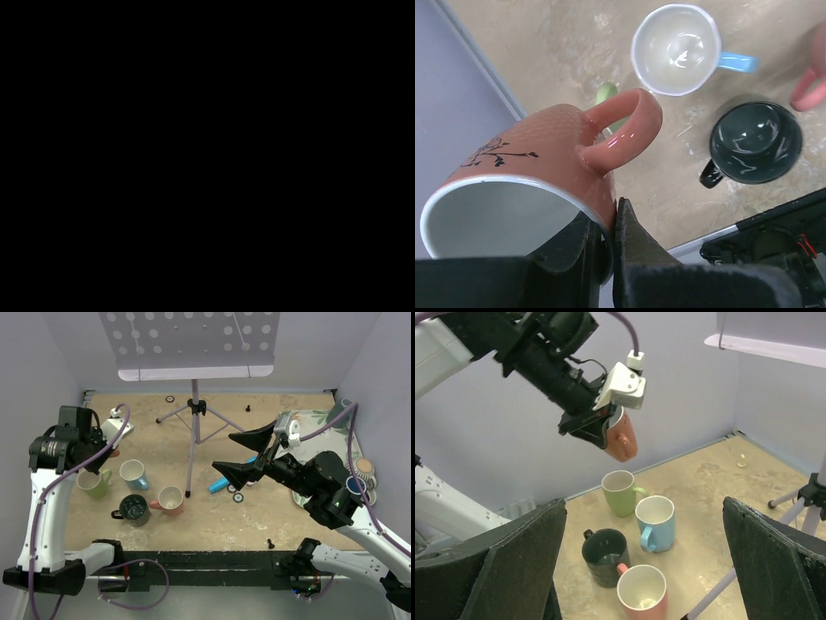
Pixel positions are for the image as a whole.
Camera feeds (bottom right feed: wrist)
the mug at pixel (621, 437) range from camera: 0.496m
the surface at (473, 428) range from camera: 0.694m
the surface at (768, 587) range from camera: 0.090m
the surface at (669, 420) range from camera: 0.890m
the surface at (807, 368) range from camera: 0.657m
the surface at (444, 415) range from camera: 0.657m
